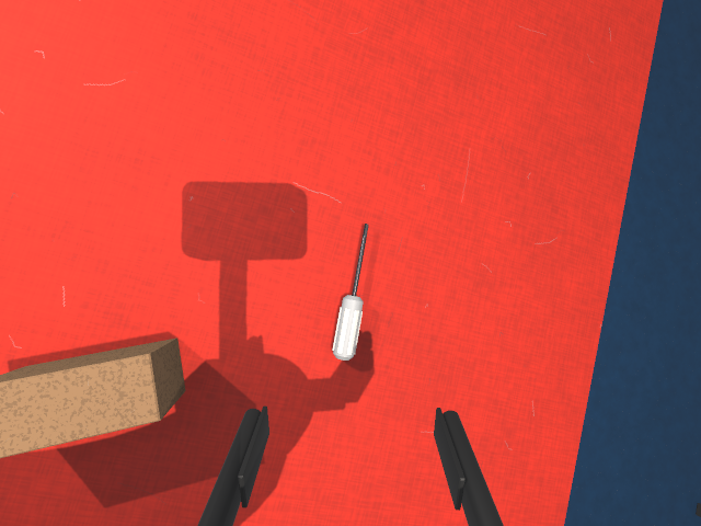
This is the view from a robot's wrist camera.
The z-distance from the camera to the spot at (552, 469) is 28.7 centimeters.
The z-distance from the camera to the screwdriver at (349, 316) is 23.9 centimeters.
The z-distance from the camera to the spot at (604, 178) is 31.5 centimeters.
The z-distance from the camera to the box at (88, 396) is 17.2 centimeters.
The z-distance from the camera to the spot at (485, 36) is 29.4 centimeters.
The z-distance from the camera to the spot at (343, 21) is 26.6 centimeters.
